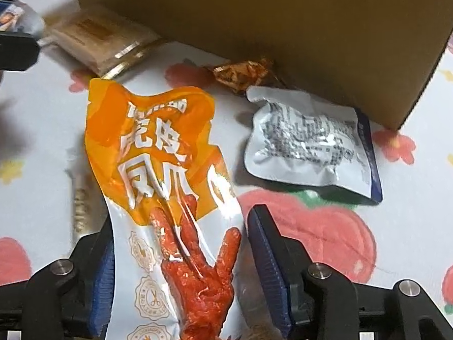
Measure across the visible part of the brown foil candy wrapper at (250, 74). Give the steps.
Actual size ≈ 3.6 cm
Endpoints: (218, 82), (273, 69)
Apparent size = √((273 - 218)² + (82 - 69)²) = 57 px
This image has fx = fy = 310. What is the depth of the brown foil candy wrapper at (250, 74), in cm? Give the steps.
Distance from the camera = focal length · actual size / apparent size = 310 · 3.6 / 57 = 19.6 cm
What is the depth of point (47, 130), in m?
0.182
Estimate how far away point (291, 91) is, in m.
0.178
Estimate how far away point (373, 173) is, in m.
0.153
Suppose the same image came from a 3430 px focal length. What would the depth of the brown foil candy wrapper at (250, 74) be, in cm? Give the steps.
Distance from the camera = focal length · actual size / apparent size = 3430 · 3.6 / 57 = 216.6 cm
